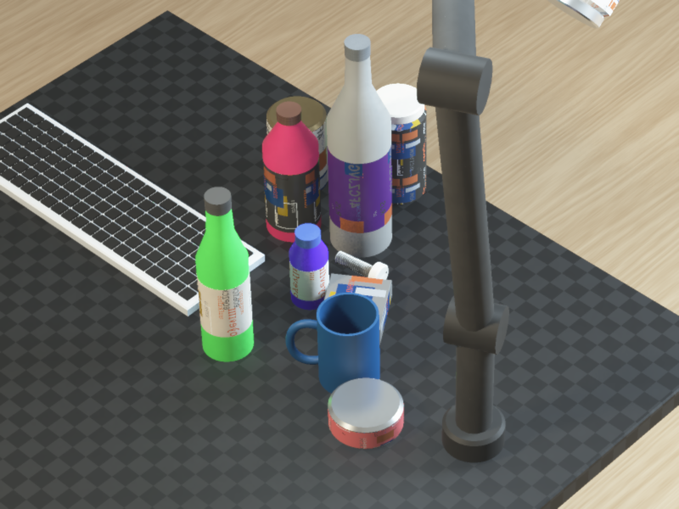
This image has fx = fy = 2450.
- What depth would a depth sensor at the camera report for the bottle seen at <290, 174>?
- 2.93m
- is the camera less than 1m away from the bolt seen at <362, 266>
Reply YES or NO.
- NO
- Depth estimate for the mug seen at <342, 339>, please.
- 2.75m
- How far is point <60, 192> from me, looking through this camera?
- 3.06m
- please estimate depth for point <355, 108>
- 2.84m
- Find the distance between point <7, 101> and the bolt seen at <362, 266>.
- 1.48m
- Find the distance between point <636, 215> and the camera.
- 4.01m
